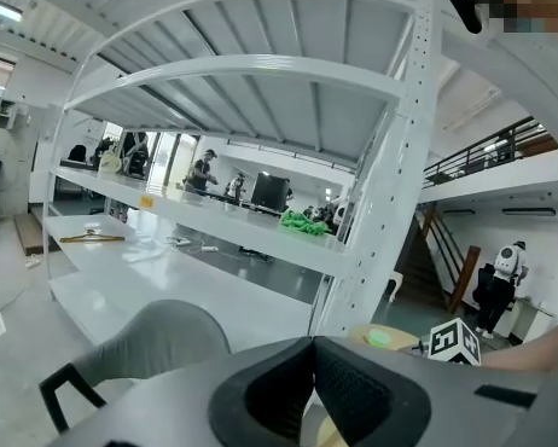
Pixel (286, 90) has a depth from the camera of 20.5 in.
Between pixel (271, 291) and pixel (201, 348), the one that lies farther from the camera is pixel (271, 291).
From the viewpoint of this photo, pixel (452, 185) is 126.7 in away.
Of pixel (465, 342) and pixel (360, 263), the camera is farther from pixel (360, 263).
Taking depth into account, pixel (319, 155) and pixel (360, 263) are 30.3 in apart.
